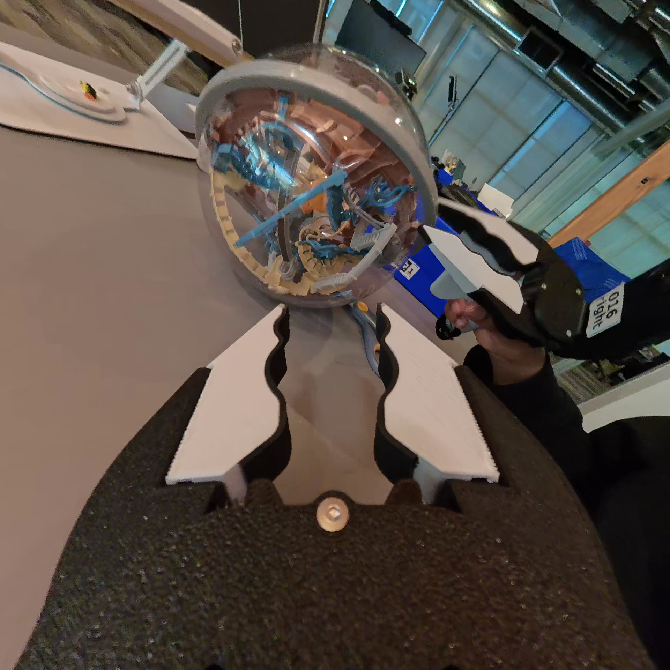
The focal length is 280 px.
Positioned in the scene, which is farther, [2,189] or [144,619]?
[2,189]

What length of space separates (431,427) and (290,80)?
0.175 metres

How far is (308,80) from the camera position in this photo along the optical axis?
14.3cm

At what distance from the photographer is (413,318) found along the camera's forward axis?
1.517 feet

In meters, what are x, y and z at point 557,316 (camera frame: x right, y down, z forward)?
(0.180, -0.015, 0.227)

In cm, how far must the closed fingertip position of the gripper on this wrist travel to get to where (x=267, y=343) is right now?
5.7

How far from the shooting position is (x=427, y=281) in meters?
0.501

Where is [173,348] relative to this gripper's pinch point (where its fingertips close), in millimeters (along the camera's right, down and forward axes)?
(-115, 24, 47)

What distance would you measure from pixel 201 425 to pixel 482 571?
6.6 centimetres

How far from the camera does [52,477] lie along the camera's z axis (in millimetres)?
128

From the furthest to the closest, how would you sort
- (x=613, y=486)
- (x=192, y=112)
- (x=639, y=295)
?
(x=192, y=112) → (x=613, y=486) → (x=639, y=295)

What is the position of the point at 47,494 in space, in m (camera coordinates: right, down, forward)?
(-0.127, 0.071, 0.124)

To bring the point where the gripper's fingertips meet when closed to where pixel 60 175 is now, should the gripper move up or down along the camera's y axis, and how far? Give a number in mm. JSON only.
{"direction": "up", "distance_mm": 123}

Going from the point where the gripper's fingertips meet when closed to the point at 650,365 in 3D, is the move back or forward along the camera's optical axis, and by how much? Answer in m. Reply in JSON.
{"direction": "forward", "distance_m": 3.866}

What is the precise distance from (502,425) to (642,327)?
208mm

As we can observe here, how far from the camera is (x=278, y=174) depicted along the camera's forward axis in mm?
174

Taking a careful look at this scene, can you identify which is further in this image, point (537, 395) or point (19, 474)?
point (537, 395)

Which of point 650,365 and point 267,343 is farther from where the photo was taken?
point 650,365

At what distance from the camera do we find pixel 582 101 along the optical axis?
4446mm

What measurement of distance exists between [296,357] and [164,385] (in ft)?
0.357

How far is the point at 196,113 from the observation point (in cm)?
17.6

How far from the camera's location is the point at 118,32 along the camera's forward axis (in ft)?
8.610

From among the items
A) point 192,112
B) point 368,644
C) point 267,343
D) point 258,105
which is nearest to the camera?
point 368,644

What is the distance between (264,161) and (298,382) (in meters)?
0.164

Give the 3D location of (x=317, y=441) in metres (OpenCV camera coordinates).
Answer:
(-0.014, 0.082, 0.216)

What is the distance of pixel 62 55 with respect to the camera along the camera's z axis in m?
0.369

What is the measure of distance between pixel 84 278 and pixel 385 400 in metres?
0.229
